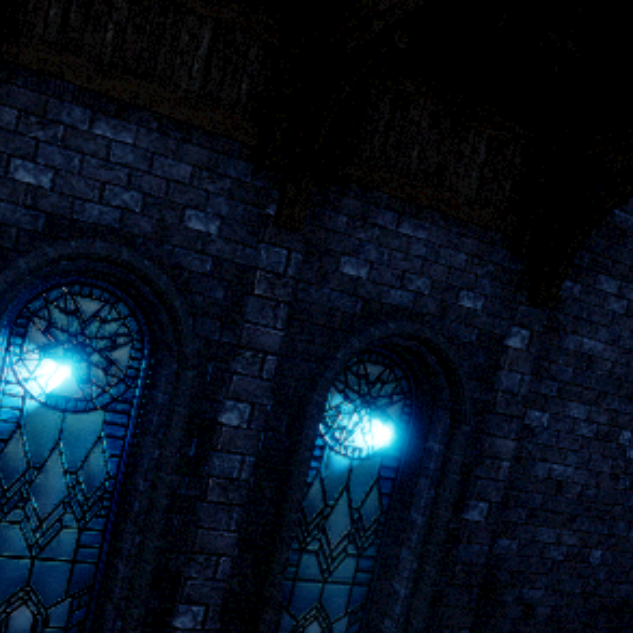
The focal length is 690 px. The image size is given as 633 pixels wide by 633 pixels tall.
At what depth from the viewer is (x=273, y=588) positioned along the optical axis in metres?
6.30

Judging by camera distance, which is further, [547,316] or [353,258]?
[547,316]

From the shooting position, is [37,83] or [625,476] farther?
[625,476]

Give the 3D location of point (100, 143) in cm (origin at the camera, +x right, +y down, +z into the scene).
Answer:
(-178, -140, 576)

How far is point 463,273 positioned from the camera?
7.34 metres

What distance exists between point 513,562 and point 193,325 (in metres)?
4.68

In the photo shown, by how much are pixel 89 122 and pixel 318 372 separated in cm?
294

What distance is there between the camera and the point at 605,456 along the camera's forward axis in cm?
836

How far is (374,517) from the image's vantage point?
750 cm

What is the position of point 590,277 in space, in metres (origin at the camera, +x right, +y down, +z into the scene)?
(3.12, -0.41, 8.08)

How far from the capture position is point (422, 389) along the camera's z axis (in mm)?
7564

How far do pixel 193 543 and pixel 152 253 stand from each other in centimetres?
265

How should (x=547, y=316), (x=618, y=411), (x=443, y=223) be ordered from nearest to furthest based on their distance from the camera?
1. (x=443, y=223)
2. (x=547, y=316)
3. (x=618, y=411)

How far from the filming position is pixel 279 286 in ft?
21.0

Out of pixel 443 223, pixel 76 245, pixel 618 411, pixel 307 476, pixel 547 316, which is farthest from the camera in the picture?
pixel 618 411

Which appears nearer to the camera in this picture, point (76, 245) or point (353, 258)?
point (76, 245)

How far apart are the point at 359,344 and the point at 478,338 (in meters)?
1.61

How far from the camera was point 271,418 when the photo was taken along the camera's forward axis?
21.3ft

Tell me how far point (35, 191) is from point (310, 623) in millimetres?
5119

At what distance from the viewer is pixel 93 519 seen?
623 centimetres

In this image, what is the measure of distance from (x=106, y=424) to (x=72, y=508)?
83 cm

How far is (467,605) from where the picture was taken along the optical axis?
7.53 meters

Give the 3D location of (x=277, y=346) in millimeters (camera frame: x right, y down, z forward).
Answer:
(-367, 302, 6429)
